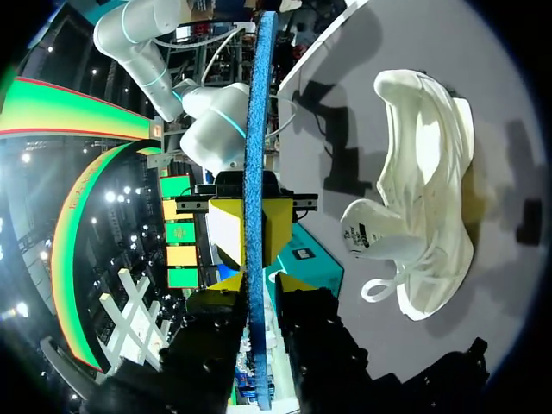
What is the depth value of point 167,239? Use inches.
247.5 inches.

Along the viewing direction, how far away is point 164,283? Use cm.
596.8 centimetres.

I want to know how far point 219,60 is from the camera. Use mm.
1763 millimetres.

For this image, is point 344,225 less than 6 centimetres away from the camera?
No.

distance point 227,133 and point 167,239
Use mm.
7314 millimetres.

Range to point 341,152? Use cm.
38.3 centimetres.

